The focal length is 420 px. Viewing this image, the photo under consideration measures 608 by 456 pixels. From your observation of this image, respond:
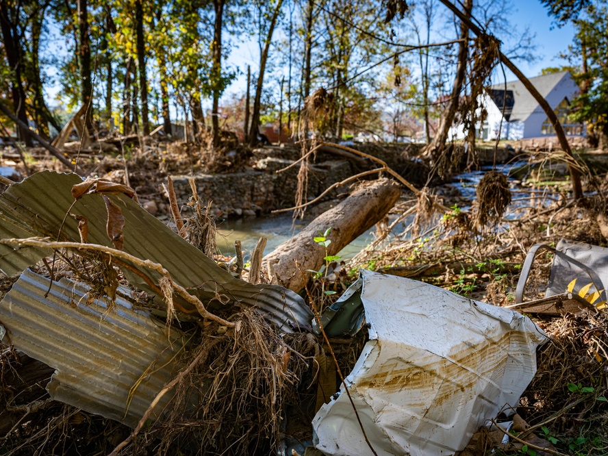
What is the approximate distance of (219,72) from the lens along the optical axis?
13.3 metres

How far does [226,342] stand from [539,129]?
44.1 metres

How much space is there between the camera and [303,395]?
241cm

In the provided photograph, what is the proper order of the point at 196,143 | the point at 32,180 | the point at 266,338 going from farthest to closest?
the point at 196,143
the point at 266,338
the point at 32,180

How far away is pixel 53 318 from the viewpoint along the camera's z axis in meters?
2.01

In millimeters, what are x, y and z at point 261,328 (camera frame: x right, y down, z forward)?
(-231, 554, 2285)

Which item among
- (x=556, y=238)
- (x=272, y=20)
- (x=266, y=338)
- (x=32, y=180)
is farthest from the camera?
(x=272, y=20)

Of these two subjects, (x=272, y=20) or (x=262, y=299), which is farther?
(x=272, y=20)

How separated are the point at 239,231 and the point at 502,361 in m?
8.67

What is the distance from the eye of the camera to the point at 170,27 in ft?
42.1

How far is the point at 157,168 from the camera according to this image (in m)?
12.7

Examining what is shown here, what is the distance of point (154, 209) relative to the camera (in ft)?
34.4

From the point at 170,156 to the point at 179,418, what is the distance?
12.0m

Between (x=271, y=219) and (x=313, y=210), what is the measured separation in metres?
1.34

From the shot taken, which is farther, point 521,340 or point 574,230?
point 574,230

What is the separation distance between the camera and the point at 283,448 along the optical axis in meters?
2.11

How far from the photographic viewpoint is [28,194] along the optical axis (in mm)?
1859

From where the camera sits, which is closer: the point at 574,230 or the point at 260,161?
the point at 574,230

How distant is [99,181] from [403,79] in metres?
23.0

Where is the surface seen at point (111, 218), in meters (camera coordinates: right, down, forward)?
(-0.74, -0.04, 1.60)

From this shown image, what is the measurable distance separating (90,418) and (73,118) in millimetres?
10765

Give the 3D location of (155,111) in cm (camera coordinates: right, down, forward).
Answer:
(-495, -387, 1389)

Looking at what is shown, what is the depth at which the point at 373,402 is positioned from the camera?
6.33 feet
